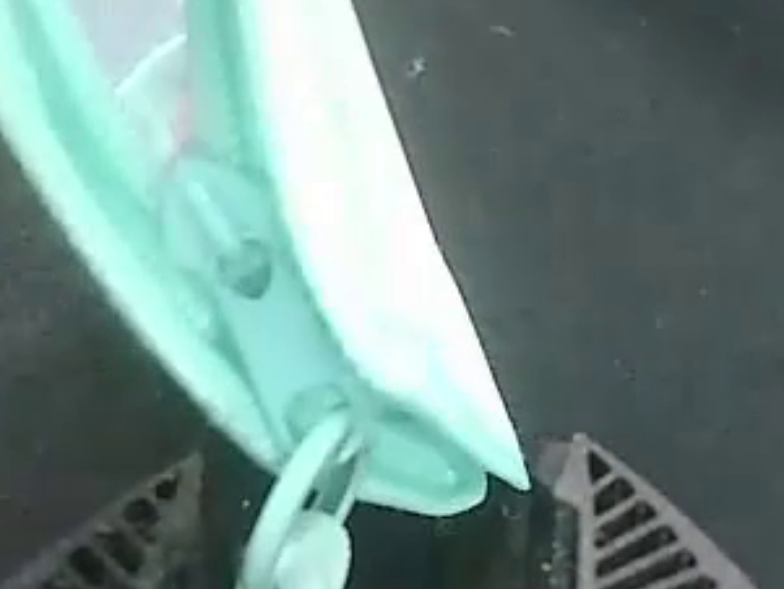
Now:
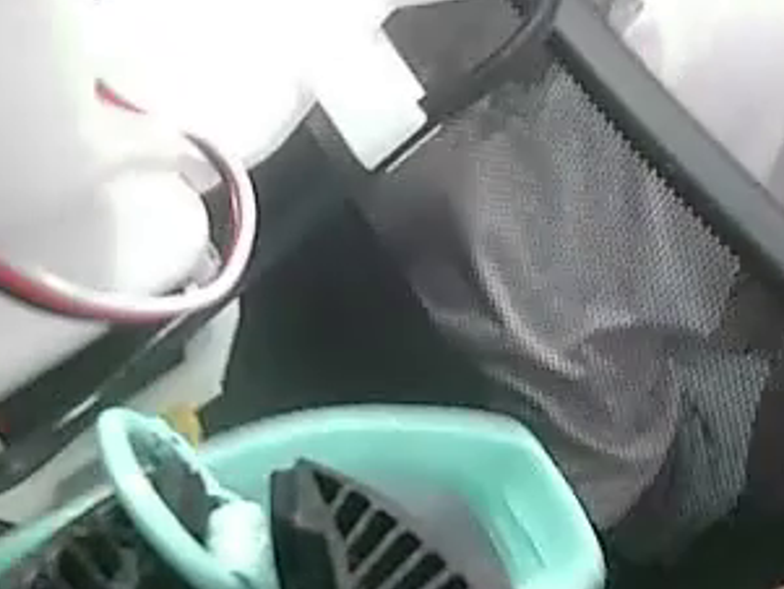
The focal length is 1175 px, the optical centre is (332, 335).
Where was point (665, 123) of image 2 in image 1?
out of view
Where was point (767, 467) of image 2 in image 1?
out of view
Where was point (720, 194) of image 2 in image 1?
out of view
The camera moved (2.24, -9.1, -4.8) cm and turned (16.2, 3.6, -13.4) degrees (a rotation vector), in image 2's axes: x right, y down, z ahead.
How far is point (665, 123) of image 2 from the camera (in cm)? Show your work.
In image 1: out of view, so can't triangulate
Depth ~ 51.0 cm
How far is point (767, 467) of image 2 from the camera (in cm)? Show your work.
In image 1: out of view, so can't triangulate
Depth ~ 61.4 cm
